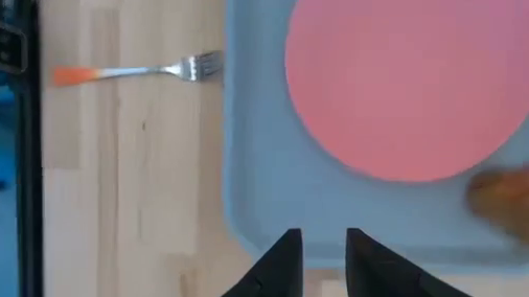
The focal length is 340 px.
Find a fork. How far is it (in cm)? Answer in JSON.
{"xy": [197, 67], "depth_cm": 36.1}
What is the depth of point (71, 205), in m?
0.39
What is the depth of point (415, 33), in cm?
33.8
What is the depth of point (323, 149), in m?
0.36
